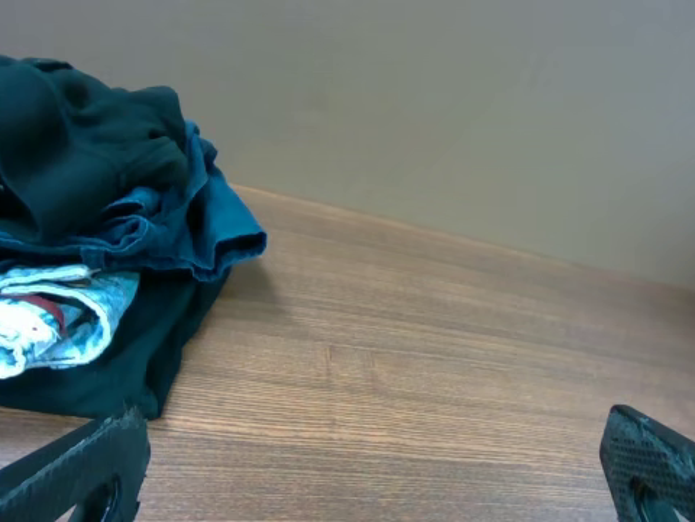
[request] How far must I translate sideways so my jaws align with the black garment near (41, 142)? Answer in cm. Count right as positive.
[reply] -18.2
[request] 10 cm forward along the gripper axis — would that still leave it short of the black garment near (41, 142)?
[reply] Yes.
